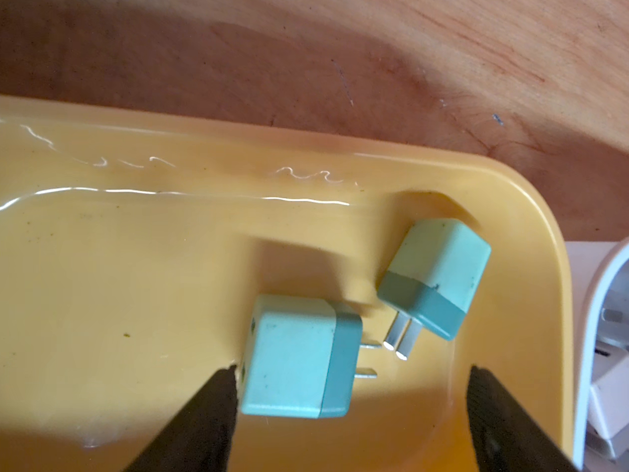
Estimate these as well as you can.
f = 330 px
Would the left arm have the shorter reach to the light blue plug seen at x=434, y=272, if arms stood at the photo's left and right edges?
no
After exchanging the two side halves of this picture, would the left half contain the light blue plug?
yes
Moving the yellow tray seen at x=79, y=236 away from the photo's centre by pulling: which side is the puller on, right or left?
left
